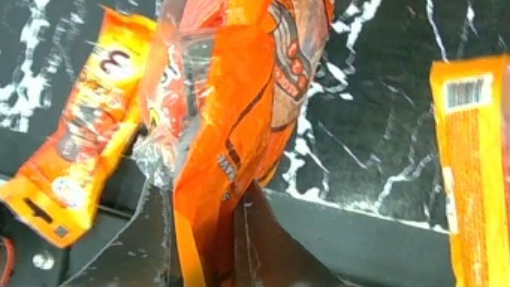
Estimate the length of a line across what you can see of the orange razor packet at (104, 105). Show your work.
Physical size ≈ 16.8 cm
Edges: (31, 227), (153, 26)
Size in the image = √((153 − 31)² + (227 − 26)²) = 235 px
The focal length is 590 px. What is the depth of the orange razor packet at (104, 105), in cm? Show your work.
Distance = focal length × physical size ÷ size in the image = 590 × 16.8 ÷ 235 = 42.2 cm
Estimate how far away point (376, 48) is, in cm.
33.9
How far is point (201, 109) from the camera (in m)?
0.10
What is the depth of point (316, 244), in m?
0.35
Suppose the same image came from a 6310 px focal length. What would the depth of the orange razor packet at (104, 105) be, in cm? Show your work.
Distance = focal length × physical size ÷ size in the image = 6310 × 16.8 ÷ 235 = 451.1 cm
